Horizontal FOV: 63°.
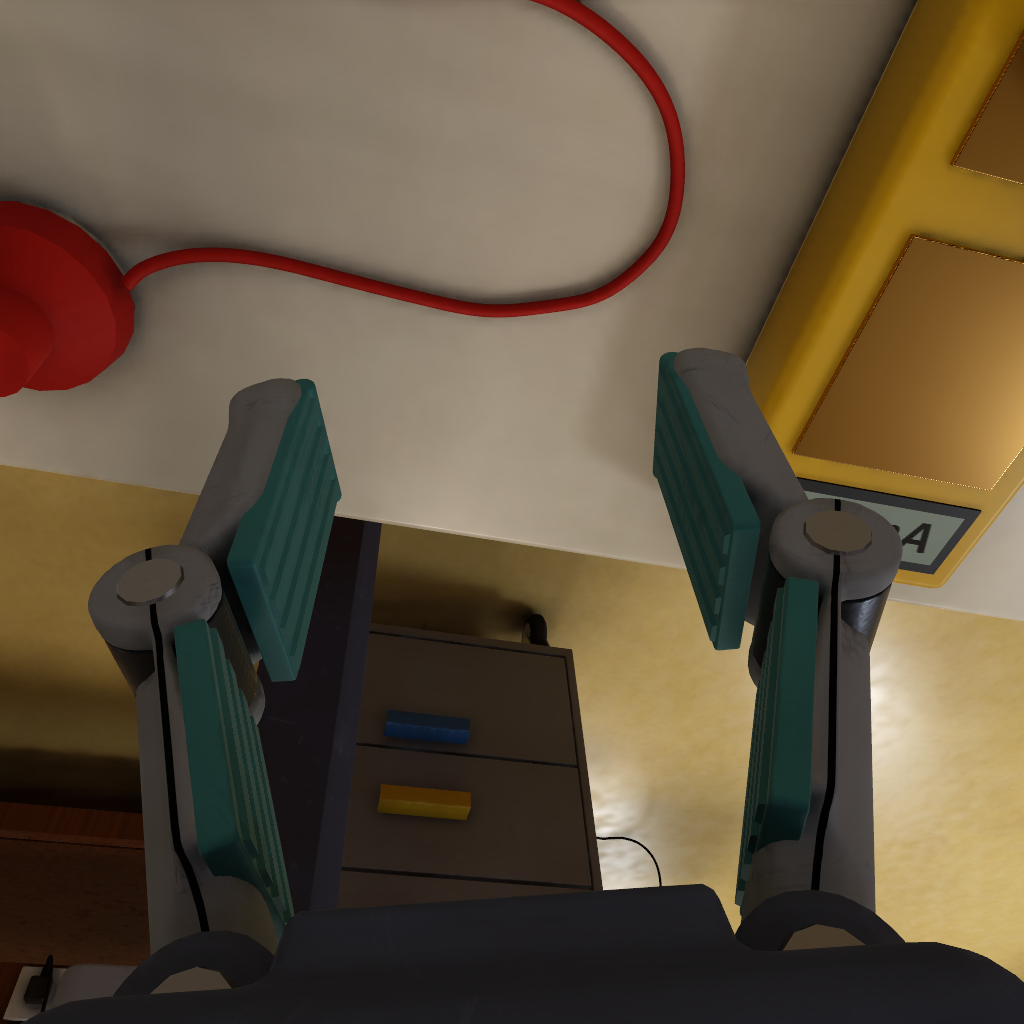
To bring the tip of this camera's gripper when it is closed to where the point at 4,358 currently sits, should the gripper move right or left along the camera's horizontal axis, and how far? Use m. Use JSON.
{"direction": "left", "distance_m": 0.130}

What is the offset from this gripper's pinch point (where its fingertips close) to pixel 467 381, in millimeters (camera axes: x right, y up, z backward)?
(-12, 36, -143)

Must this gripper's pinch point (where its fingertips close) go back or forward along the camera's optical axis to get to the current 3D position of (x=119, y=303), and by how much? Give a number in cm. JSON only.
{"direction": "forward", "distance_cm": 10.8}

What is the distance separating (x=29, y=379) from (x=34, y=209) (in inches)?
1.87

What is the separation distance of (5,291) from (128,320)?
0.033 m

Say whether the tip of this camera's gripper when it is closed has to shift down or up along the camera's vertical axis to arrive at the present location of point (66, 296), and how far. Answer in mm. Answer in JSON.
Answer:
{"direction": "up", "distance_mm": 52}

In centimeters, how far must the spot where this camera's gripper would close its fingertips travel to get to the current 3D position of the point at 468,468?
16.6

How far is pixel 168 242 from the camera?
0.804 feet

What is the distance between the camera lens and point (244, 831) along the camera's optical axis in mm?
78

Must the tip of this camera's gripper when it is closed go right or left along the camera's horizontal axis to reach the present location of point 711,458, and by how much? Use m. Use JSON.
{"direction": "right", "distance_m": 0.030}

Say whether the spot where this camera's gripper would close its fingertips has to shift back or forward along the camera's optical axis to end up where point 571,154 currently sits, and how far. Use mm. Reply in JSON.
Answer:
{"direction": "forward", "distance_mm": 98}

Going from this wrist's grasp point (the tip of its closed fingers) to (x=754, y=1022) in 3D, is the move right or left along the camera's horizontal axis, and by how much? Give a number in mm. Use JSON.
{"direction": "right", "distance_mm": 17}

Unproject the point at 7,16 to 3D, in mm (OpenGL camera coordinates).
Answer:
(-124, 122, -207)

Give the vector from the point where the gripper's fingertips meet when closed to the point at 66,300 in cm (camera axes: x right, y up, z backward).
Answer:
(-12.0, 5.1, -9.7)

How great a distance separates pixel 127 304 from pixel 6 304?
34mm

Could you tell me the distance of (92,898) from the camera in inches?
72.29

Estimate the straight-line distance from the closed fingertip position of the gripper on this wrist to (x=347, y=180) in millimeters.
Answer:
138

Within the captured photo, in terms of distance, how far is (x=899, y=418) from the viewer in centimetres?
25.7

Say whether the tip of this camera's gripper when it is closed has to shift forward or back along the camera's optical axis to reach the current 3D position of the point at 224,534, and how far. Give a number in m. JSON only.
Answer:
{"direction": "back", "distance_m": 0.027}

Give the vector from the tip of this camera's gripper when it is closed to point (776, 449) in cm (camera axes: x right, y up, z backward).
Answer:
(3.9, 0.1, 2.0)
